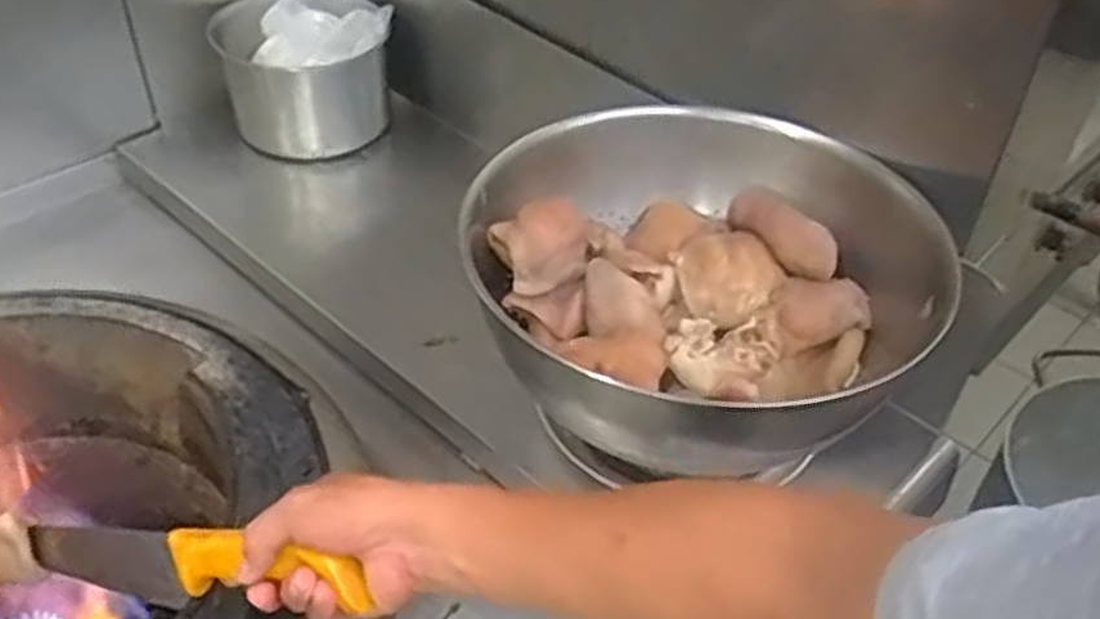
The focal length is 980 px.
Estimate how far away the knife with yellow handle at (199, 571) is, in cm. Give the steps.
Edges: (33, 555), (363, 575)
Physical size ≈ 20.7 cm
Apparent size = √((363 - 33)² + (575 - 555)²) = 331 px
Depth = focal length × physical size / apparent size = 980 × 20.7 / 331 = 61.3 cm
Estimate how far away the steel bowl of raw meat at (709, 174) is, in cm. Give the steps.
Edges: (465, 277), (963, 277)
Physical size ≈ 42.2 cm
Apparent size = 963 - 465 = 498 px
Depth = focal length × physical size / apparent size = 980 × 42.2 / 498 = 83.0 cm
